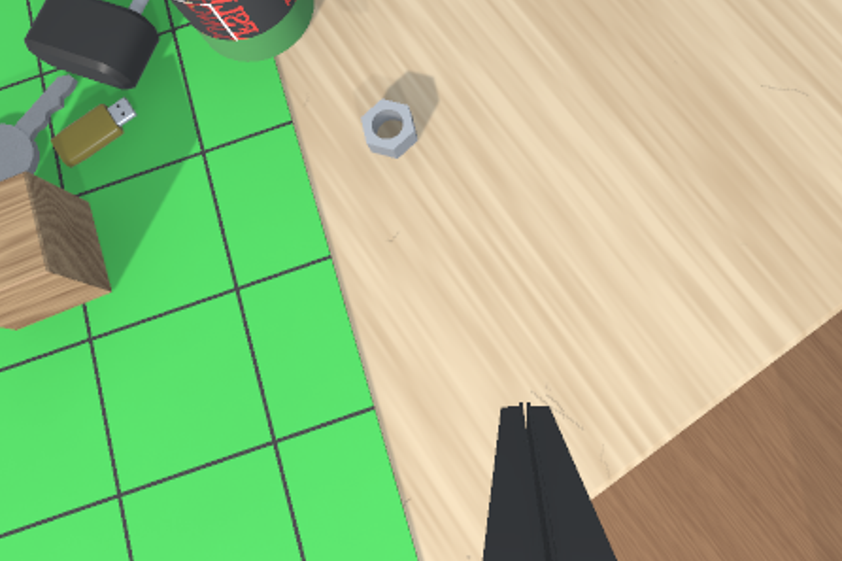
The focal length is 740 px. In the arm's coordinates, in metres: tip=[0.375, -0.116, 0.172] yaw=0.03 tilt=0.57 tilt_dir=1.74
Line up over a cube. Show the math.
Cube: at (14, 254)
Going straight down, the gripper lands at: (528, 430)
Offset right in the picture ~ -0.145 m
Offset up in the picture ~ 0.050 m
Picture right, in the arm's axes = (cos(yaw), sin(yaw)) = (cos(0.03), sin(0.03)) = (1.000, 0.030)
Picture up, in the arm's axes = (-sin(yaw), cos(yaw)) = (-0.030, 1.000)
Move = offset right * picture right + offset up * picture up = -0.145 * (1.000, 0.030) + 0.050 * (-0.030, 1.000) = (-0.146, 0.046) m
New position = tip + move = (0.375, -0.116) + (-0.146, 0.046) = (0.229, -0.070) m
Distance to move = sqrt((-0.146)**2 + 0.046**2) = 0.153 m
Lined up before the move (within 0.02 m)? 0.153 >= 0.02, so no
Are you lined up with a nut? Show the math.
Nut: at (380, 118)
Going straight down, the gripper lands at: (528, 430)
Offset right in the picture ~ -0.046 m
Offset up in the picture ~ 0.100 m
Picture right, in the arm's axes = (cos(yaw), sin(yaw)) = (cos(0.03), sin(0.03)) = (1.000, 0.030)
Picture up, in the arm's axes = (-sin(yaw), cos(yaw)) = (-0.030, 1.000)
Move = offset right * picture right + offset up * picture up = -0.046 * (1.000, 0.030) + 0.100 * (-0.030, 1.000) = (-0.049, 0.099) m
New position = tip + move = (0.375, -0.116) + (-0.049, 0.099) = (0.326, -0.017) m
Distance to move = sqrt((-0.049)**2 + 0.099**2) = 0.110 m
Lined up (within 0.02 m)? 0.110 >= 0.02, so no
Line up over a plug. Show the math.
Plug: at (93, 131)
Going straight down, the gripper lands at: (528, 430)
Offset right in the picture ~ -0.144 m
Offset up in the picture ~ 0.099 m
Picture right, in the arm's axes = (cos(yaw), sin(yaw)) = (cos(0.03), sin(0.03)) = (1.000, 0.030)
Picture up, in the arm's axes = (-sin(yaw), cos(yaw)) = (-0.030, 1.000)
Move = offset right * picture right + offset up * picture up = -0.144 * (1.000, 0.030) + 0.099 * (-0.030, 1.000) = (-0.147, 0.095) m
New position = tip + move = (0.375, -0.116) + (-0.147, 0.095) = (0.228, -0.021) m
Distance to move = sqrt((-0.147)**2 + 0.095**2) = 0.175 m
Lined up before the move (within 0.02 m)? 0.175 >= 0.02, so no
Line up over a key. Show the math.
Key: at (14, 142)
Going straight down, the gripper lands at: (528, 430)
Offset right in the picture ~ -0.174 m
Offset up in the picture ~ 0.097 m
Picture right, in the arm's axes = (cos(yaw), sin(yaw)) = (cos(0.03), sin(0.03)) = (1.000, 0.030)
Picture up, in the arm's axes = (-sin(yaw), cos(yaw)) = (-0.030, 1.000)
Move = offset right * picture right + offset up * picture up = -0.174 * (1.000, 0.030) + 0.097 * (-0.030, 1.000) = (-0.177, 0.092) m
New position = tip + move = (0.375, -0.116) + (-0.177, 0.092) = (0.198, -0.024) m
Distance to move = sqrt((-0.177)**2 + 0.092**2) = 0.199 m
Lined up before the move (within 0.02 m)? 0.199 >= 0.02, so no
